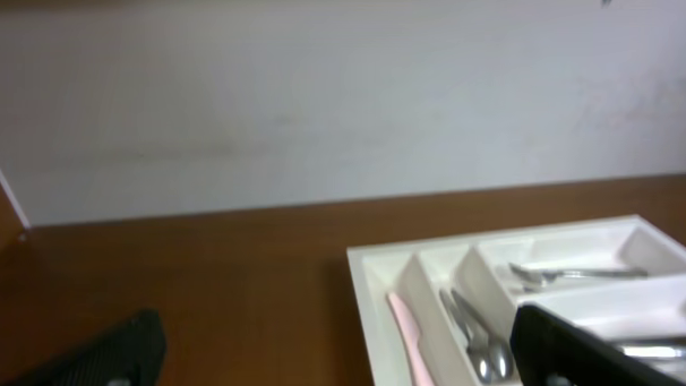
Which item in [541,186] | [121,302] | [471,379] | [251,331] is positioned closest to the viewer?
[471,379]

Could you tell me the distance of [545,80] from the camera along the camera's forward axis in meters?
0.64

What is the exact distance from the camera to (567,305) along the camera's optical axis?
1.430 ft

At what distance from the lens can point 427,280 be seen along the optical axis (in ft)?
1.50

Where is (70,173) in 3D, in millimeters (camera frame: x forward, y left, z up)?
(648, 487, 34)

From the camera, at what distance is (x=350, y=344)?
0.43m

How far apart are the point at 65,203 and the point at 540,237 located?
0.81m

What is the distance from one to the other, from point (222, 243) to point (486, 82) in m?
0.53

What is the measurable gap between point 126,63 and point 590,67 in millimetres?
772

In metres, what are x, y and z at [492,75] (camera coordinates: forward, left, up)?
(0.629, -0.257, 0.201)

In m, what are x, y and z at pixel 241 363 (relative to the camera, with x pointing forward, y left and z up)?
(0.418, 0.116, -0.196)

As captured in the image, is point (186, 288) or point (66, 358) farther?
point (186, 288)

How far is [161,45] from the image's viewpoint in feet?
1.85

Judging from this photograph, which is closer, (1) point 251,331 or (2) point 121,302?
(1) point 251,331

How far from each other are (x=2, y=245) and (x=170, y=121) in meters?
0.37

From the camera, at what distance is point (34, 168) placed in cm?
63.7

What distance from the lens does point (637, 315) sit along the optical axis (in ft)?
1.48

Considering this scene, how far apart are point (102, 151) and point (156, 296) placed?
0.962 feet

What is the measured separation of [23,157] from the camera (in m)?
0.63

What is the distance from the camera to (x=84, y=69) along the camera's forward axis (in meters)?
0.57

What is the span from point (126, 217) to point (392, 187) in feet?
1.70

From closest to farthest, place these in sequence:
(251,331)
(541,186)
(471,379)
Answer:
(471,379) < (251,331) < (541,186)

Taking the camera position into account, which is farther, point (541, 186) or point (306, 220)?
point (541, 186)
